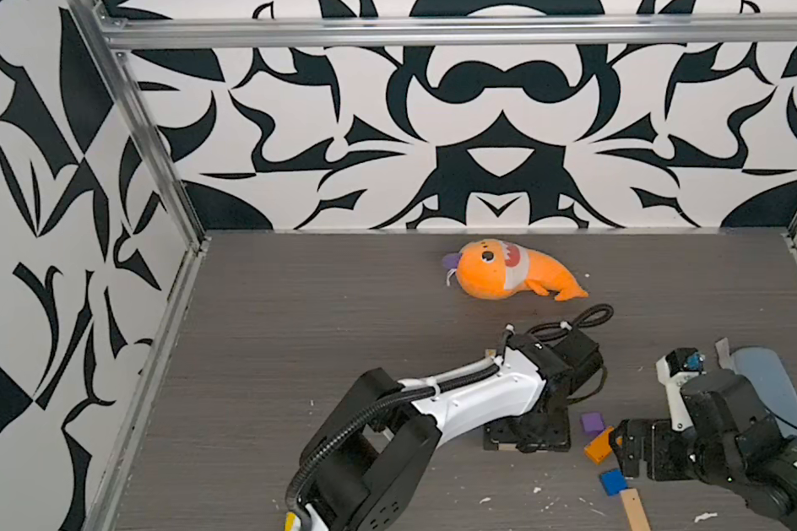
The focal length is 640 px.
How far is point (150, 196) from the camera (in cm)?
114.4
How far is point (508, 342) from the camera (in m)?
0.710
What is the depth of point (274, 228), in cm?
128.5
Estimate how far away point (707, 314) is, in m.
1.123
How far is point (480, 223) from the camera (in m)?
1.268
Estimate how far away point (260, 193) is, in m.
1.210
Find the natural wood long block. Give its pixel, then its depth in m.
(637, 513), 0.883 m
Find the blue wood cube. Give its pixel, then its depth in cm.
(614, 483), 90.3 cm
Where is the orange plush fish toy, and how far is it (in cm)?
(483, 269), 106.6 cm
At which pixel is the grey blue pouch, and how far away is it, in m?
(764, 371), 1.014 m
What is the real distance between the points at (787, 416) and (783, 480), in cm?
46.4
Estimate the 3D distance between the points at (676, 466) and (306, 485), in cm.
39.7
